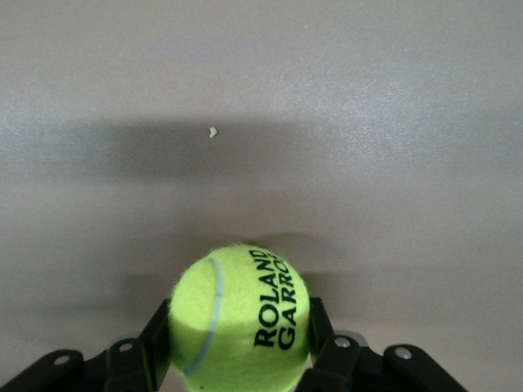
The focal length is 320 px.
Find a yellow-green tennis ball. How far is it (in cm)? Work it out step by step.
Position in the image: (239, 308)
Edge pixels: (169, 318), (308, 318)
Span in the image = 308 - 169 = 139 px
True span ~ 5.7 cm
Depth = focal length * true span / span in the image = 320 * 5.7 / 139 = 13.1 cm
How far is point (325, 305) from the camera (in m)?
0.174
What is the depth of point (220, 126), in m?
0.158
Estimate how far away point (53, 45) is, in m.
0.154
